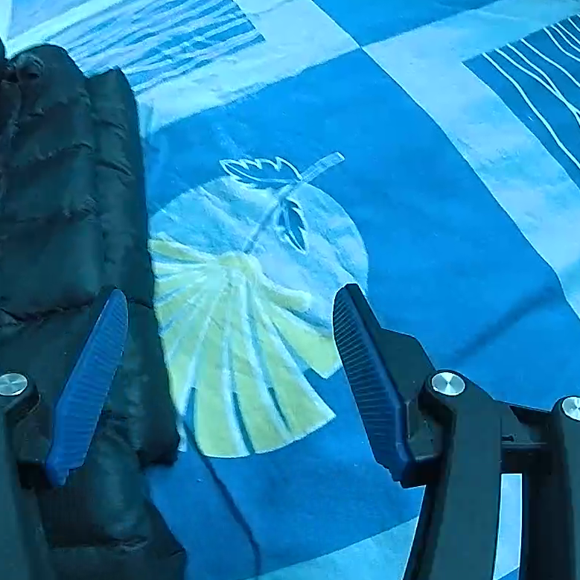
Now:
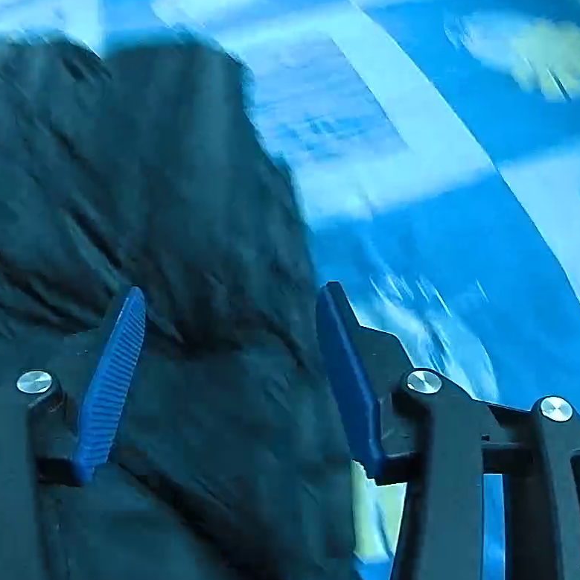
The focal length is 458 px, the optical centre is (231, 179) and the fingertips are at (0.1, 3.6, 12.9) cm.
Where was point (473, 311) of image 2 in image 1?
[334, 180]
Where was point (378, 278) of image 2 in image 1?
[231, 164]
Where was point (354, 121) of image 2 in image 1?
[217, 33]
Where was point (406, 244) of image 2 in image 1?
[260, 127]
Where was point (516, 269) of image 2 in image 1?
[385, 135]
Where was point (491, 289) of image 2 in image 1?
[355, 157]
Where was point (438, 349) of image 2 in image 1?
[295, 222]
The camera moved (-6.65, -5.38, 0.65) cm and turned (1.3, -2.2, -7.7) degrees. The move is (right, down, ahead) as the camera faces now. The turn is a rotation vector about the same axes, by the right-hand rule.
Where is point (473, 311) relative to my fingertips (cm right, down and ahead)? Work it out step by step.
Same point in image 1: (334, 180)
Lens distortion: too large to triangulate
Estimated depth ≈ 19.8 cm
Right of the camera ≈ 12.0 cm
Down from the camera ≈ 6.6 cm
Offset = (right, down, depth) − fingertips = (12.0, 6.6, 19.8) − (0.1, 3.6, 12.9) = (11.9, 3.0, 6.9) cm
Between the fingers? no
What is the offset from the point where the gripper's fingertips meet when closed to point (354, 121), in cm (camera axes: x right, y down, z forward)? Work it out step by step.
Same point in image 1: (217, 33)
Lens distortion: small
With the camera's turn undone = (217, 33) rotated by (-1.3, 2.2, 7.7) degrees = (253, 45)
Disparity in x = 253 − 354 = -101 px
Pixels from centre = 253 − 231 = 22 px
Depth = (focal length × move right − pixels from centre × move ahead) / disparity = (458 × (-6.65) − 22 × 0.65) / (-101) = (-3045.7 − 14.3) / (-101) = -3060 / (-101) = 30.3 cm
Right of the camera ≈ 8.3 cm
Down from the camera ≈ -4.0 cm
Offset = (right, down, depth) − fingertips = (8.3, -4.0, 30.3) − (0.1, 3.6, 12.9) = (8.2, -7.6, 17.4) cm
Between the fingers? no
